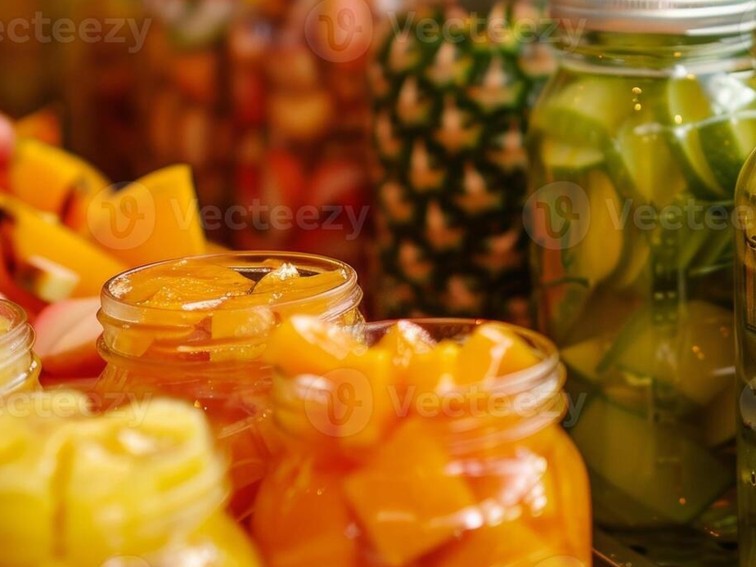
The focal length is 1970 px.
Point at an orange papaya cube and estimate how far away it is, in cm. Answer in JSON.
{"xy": [409, 495], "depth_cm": 52.2}
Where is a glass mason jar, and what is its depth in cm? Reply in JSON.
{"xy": [645, 229], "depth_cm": 64.8}
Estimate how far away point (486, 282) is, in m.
0.777
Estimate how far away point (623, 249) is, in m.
0.652
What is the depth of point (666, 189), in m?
0.646
